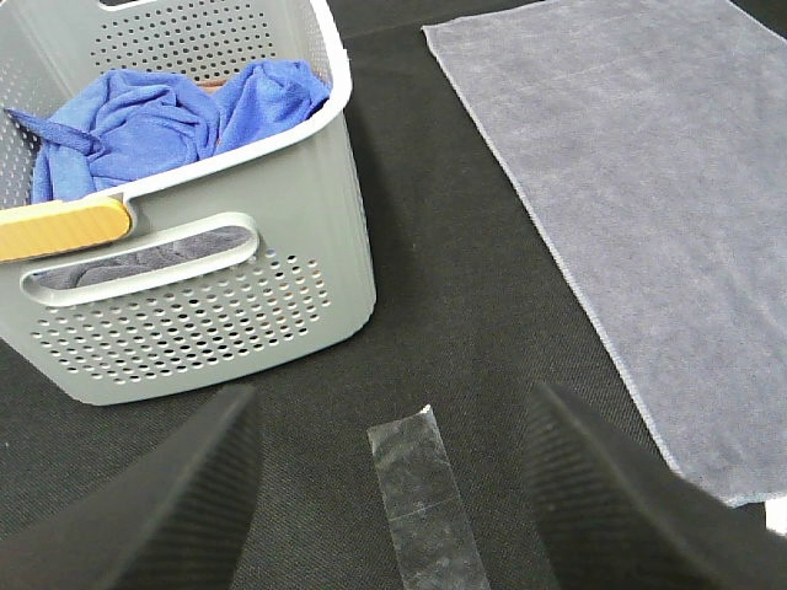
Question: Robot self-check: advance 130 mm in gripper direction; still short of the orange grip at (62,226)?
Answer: Yes.

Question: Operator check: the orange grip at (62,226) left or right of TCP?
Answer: left

